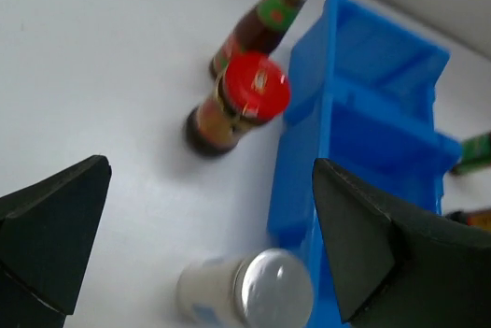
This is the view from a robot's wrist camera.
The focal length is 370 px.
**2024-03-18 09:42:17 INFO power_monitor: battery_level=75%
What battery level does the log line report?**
The log line reports a battery level of 75%.

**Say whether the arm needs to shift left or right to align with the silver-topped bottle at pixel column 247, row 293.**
right

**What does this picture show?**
A gripper's two dark fingers reach over a pale surface holding a blue plastic bin, a red-lidded jar, a container with a silvery top and some bottles.

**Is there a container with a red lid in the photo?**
Yes, there is a container with a red lid.

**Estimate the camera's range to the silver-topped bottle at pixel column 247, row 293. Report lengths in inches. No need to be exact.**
roughly 10 inches

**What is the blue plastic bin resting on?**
A pale, whitish surface

